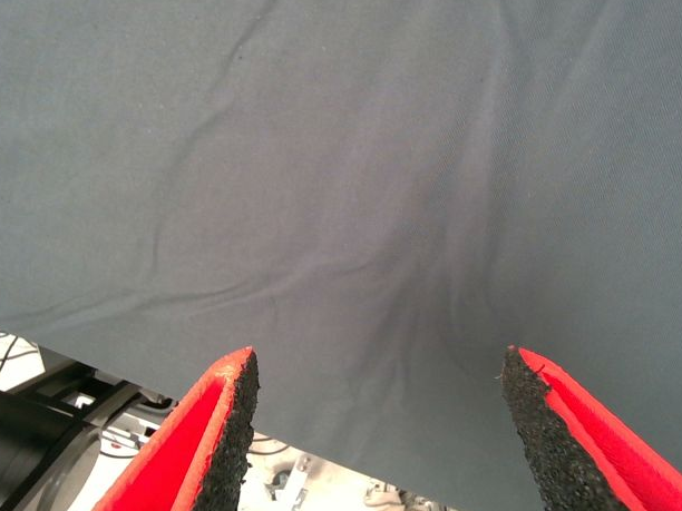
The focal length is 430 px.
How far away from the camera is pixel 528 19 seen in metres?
0.216

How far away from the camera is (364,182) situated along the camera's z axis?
240 mm

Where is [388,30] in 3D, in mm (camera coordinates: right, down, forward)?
(24, -114, 217)

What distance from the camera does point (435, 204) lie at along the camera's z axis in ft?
0.796

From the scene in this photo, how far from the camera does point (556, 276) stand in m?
0.253

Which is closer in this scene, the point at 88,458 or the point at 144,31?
the point at 144,31

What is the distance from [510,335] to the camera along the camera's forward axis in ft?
0.865

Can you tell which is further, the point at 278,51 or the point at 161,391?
the point at 161,391

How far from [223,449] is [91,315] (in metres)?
0.240

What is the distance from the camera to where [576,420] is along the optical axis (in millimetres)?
73

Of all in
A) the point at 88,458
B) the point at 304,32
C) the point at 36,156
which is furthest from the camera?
the point at 88,458

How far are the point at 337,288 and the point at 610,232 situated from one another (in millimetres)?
162

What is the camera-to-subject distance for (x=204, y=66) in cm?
22.5

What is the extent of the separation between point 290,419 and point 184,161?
0.177m

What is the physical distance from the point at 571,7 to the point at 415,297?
17.2cm

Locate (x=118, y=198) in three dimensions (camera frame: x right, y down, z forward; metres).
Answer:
(-0.128, -0.033, 0.247)

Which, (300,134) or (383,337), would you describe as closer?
(300,134)

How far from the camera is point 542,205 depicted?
0.242m

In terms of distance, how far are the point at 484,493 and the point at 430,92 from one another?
0.269 m

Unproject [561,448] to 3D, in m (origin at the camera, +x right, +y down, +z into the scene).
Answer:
(0.038, 0.034, 0.074)

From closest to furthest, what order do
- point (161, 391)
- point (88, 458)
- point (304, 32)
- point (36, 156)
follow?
point (304, 32) → point (36, 156) → point (161, 391) → point (88, 458)

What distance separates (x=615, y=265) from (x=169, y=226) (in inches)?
10.35

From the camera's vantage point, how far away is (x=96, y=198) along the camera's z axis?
247 millimetres
